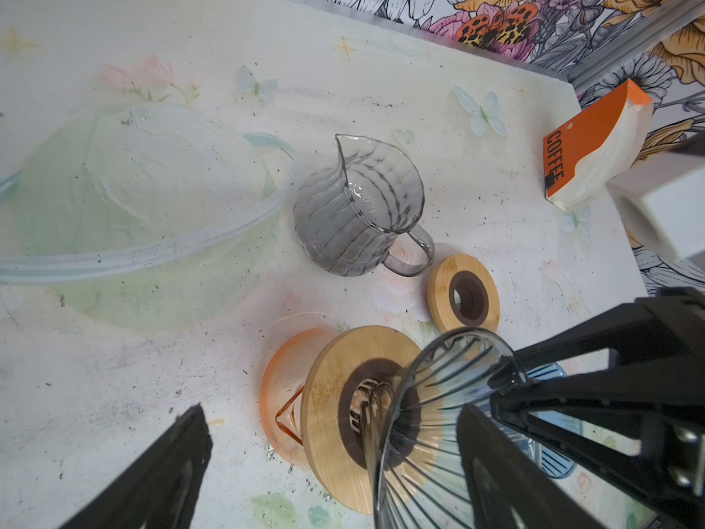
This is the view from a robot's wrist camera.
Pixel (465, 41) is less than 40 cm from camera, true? nope
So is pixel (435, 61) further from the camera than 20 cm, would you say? yep
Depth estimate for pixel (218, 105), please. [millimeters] 289 mm
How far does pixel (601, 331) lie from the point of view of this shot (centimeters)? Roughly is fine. 16 cm
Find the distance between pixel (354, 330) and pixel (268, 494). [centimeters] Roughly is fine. 16 cm
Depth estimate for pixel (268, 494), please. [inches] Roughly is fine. 9 in
